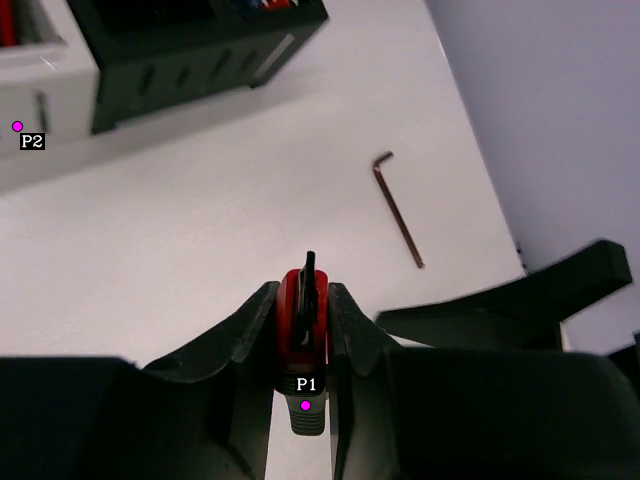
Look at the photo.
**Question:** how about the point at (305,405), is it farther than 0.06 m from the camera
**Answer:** yes

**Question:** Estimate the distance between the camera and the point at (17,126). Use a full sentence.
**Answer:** The camera sees the point at (17,126) at a depth of 0.257 m.

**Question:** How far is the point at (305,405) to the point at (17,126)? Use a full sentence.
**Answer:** The point at (305,405) and the point at (17,126) are 0.273 m apart.

